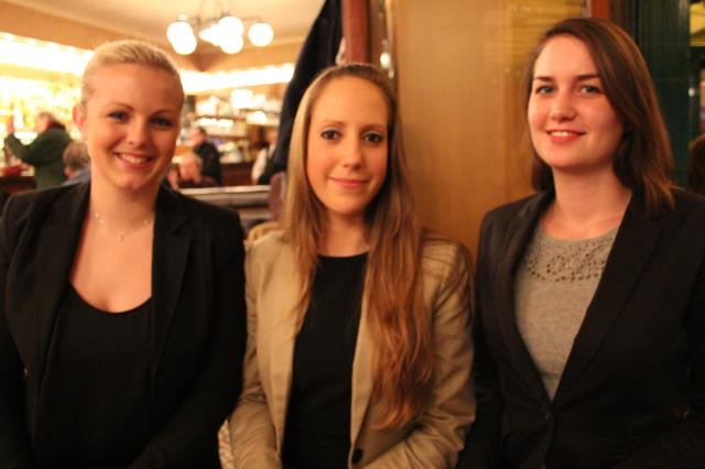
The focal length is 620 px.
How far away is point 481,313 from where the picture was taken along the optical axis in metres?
1.63

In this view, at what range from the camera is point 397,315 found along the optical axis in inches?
60.3

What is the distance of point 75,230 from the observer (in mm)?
1562

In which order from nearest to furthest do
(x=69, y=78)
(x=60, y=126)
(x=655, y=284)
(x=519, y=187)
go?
(x=655, y=284) < (x=519, y=187) < (x=60, y=126) < (x=69, y=78)

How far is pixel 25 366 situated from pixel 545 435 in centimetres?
125

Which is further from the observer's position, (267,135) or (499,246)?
(267,135)

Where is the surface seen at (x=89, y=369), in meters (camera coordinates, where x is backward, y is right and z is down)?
(-1.48, -0.62, 0.32)

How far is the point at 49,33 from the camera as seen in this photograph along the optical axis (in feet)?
26.1

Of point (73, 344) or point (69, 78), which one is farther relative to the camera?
point (69, 78)

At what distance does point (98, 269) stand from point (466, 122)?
1380 millimetres

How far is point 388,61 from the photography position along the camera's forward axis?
2293mm

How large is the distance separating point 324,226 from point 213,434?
0.61 m

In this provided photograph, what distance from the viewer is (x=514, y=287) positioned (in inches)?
61.1

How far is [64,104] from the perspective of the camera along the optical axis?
8586 mm

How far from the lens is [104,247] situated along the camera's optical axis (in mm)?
1593

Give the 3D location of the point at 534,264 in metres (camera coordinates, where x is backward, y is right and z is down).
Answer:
(-1.54, 0.45, 0.08)

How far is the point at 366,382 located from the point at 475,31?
1.39 metres

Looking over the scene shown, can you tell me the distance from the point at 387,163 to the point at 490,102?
2.61ft

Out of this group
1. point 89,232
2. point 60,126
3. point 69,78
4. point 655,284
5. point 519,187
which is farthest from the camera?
point 69,78

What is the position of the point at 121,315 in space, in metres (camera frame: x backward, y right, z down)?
(-1.51, -0.56, 0.20)

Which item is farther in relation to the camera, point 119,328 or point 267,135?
point 267,135

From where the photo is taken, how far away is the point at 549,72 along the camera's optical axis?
57.8 inches

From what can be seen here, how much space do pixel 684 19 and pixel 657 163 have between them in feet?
4.54
